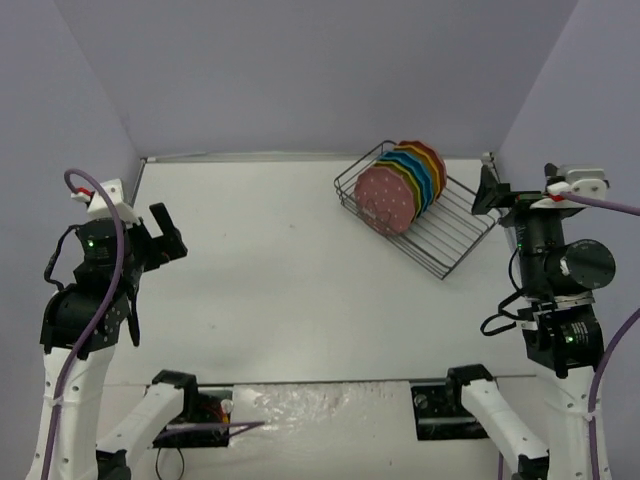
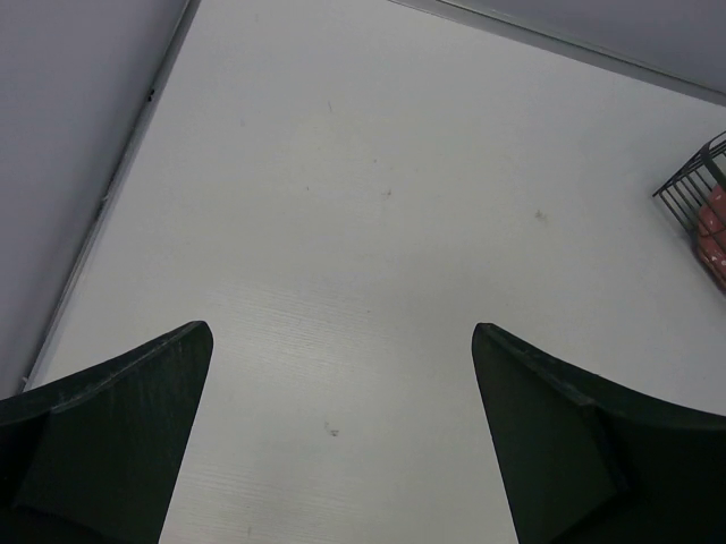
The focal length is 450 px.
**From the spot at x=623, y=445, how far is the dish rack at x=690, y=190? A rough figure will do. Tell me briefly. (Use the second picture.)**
Roughly 66 cm in a straight line.

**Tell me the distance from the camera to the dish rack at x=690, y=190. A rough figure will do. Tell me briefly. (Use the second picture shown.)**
Roughly 58 cm from the viewpoint.

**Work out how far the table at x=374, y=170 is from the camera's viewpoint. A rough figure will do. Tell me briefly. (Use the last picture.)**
About 52 cm from the camera.

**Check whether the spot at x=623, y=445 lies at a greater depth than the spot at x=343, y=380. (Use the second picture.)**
no

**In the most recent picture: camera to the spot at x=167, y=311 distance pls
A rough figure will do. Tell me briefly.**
That's 45 cm.

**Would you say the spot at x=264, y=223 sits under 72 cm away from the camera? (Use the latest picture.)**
yes

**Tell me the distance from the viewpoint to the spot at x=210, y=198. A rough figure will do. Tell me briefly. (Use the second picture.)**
49 cm or so.

